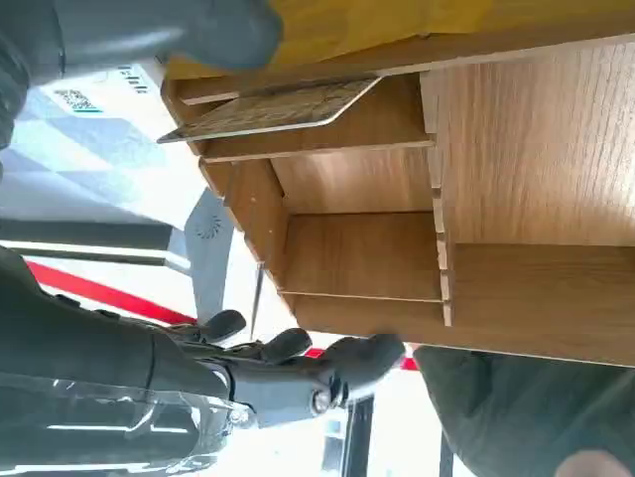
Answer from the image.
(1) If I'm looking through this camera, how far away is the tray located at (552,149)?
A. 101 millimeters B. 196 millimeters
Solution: B
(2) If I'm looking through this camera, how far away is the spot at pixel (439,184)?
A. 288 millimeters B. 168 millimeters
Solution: B
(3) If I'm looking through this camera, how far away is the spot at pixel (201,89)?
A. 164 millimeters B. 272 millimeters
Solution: A
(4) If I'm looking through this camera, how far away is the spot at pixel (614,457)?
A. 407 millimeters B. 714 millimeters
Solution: B
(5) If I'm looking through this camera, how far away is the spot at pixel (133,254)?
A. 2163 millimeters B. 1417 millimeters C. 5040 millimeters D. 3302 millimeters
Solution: D
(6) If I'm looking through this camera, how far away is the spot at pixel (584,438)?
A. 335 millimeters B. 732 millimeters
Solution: B
